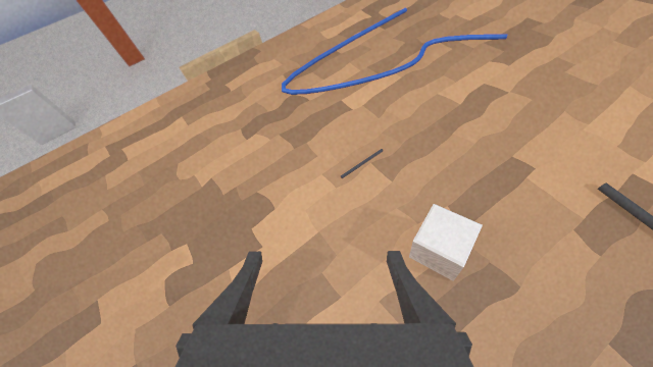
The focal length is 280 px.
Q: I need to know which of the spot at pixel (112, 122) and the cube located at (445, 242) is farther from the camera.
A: The spot at pixel (112, 122)
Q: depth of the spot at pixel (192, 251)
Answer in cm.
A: 21.5 cm
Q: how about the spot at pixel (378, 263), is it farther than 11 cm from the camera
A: Yes
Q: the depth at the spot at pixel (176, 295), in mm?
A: 198 mm
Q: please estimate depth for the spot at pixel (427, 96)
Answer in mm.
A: 273 mm
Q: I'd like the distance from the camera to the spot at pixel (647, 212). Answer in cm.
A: 17.6 cm
